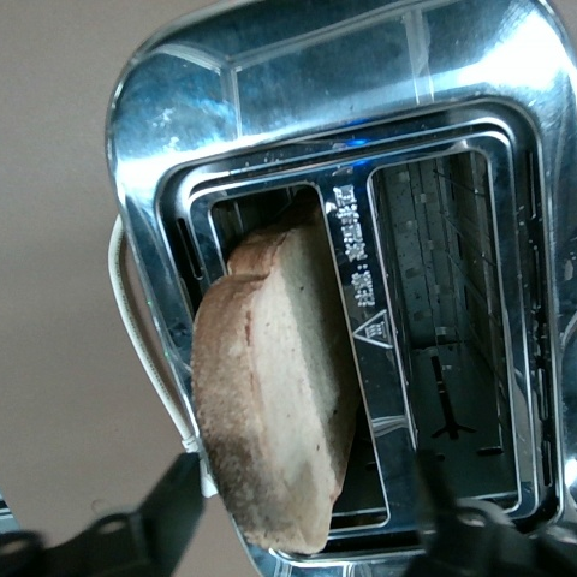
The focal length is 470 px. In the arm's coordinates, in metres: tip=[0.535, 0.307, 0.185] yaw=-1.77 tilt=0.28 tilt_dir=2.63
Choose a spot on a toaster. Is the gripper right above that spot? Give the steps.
Toaster: pixel (426, 117)
Going straight down, the gripper lands at: (308, 469)
Gap right in the image ≈ 0.036 m
Gap up in the image ≈ 0.116 m
Image right, in the arm's axes = (cos(yaw), sin(yaw)) = (cos(-1.77), sin(-1.77)) = (-0.198, -0.980)
Image up, in the arm's axes = (-sin(yaw), cos(yaw)) = (0.980, -0.198)
Move = gap right · image right + gap up · image up = 0.036 · (-0.198, -0.980) + 0.116 · (0.980, -0.198) = (0.107, -0.058) m
Target = tip + move = (0.535, 0.307) + (0.107, -0.058) = (0.642, 0.249) m
Length of the move = √(0.107² + (-0.058)²) = 0.122 m
Lined up (within 0.02 m)? 0.122 ≥ 0.02, so no
